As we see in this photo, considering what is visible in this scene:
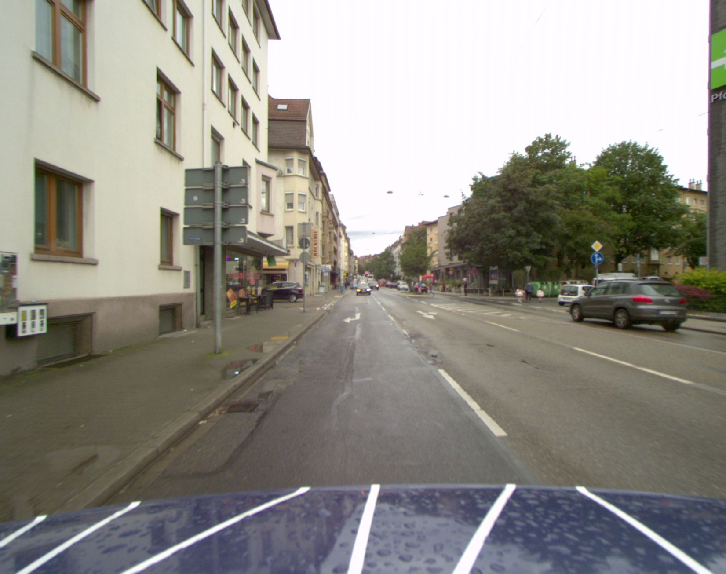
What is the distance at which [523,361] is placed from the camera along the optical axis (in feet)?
26.8

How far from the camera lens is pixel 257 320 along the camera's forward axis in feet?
53.6

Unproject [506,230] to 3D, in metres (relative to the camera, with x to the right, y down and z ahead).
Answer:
(13.75, -5.37, 37.64)

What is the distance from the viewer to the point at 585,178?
45559 mm

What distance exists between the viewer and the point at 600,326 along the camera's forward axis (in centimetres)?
1537

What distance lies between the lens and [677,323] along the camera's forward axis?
11.1 meters

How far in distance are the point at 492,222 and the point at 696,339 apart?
28935 mm

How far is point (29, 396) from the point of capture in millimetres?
5893

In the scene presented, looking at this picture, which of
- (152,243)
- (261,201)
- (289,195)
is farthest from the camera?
(289,195)

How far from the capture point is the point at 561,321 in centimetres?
1699

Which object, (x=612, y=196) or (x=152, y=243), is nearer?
(x=152, y=243)

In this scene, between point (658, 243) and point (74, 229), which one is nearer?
point (74, 229)

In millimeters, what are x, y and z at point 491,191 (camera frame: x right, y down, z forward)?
(14042, -10346, 42938)

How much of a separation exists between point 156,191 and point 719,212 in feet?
83.5

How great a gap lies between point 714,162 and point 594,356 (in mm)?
19217

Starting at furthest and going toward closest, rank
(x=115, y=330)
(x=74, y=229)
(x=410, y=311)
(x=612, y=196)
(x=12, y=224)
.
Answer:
1. (x=612, y=196)
2. (x=410, y=311)
3. (x=115, y=330)
4. (x=74, y=229)
5. (x=12, y=224)

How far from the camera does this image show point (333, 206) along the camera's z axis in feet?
221

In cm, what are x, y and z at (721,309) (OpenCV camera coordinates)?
(1640, 102, 1769)

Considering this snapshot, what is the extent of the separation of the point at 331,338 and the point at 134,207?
624 cm

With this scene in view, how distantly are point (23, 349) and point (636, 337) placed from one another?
14.6 m

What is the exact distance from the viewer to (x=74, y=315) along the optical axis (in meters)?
7.63

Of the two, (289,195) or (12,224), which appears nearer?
(12,224)

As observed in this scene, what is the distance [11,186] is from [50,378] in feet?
10.1
